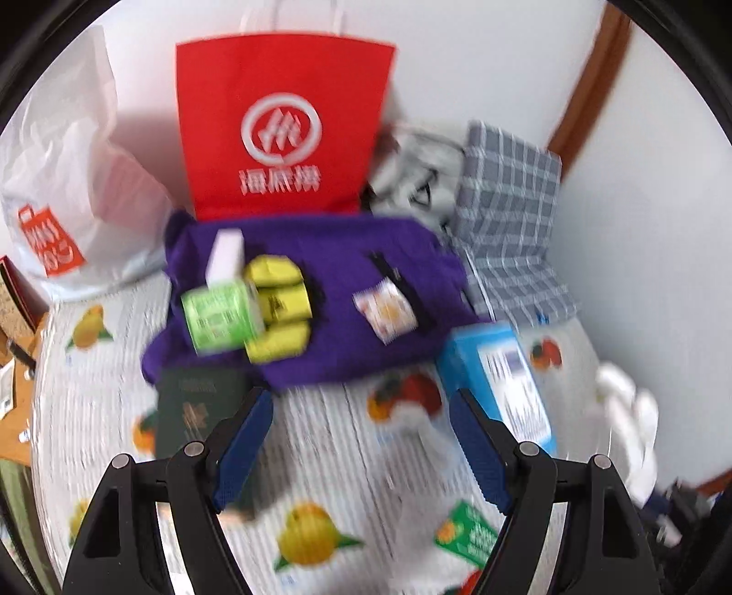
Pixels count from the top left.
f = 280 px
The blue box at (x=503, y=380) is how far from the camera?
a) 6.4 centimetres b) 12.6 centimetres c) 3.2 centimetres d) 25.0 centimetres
d

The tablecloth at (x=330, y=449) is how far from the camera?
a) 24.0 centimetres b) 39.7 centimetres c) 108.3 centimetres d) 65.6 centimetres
a

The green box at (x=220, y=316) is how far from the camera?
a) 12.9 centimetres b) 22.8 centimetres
b

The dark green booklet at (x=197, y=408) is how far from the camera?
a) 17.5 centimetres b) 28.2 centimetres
a

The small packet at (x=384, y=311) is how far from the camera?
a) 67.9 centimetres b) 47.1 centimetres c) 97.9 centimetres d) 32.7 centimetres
d

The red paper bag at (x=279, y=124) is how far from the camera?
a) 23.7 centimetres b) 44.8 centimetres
a

